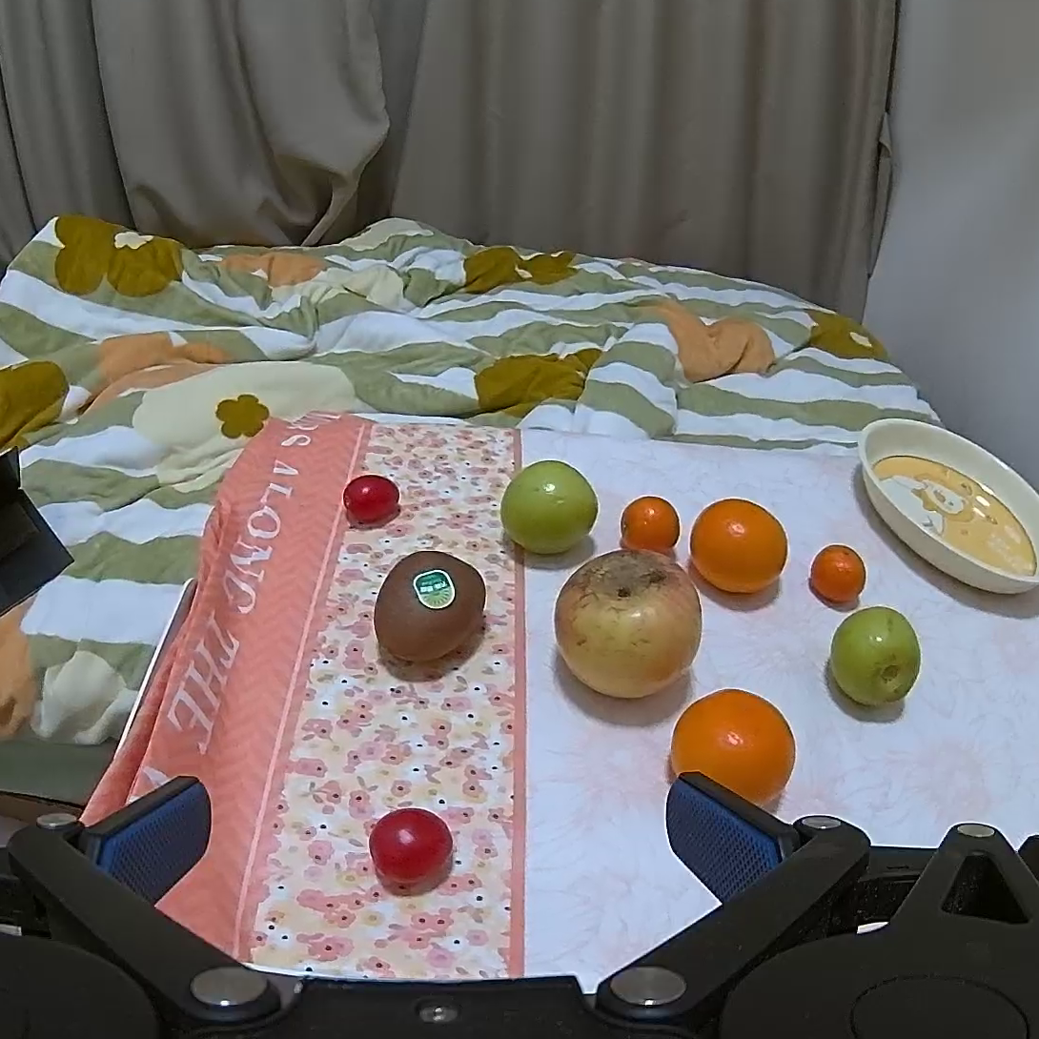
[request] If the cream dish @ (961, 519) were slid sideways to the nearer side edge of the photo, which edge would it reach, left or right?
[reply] right
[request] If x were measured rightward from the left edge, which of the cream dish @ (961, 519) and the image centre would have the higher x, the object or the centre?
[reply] the object
